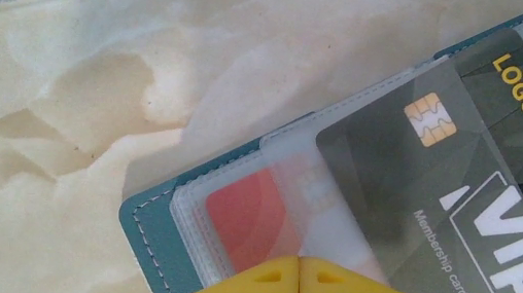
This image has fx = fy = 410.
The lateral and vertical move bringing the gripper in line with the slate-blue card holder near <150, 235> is 0.036 m left and 0.007 m up.
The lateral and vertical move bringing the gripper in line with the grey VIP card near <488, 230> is 0.042 m right and 0.013 m up.
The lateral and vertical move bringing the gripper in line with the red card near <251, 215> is 0.011 m left and 0.011 m up.
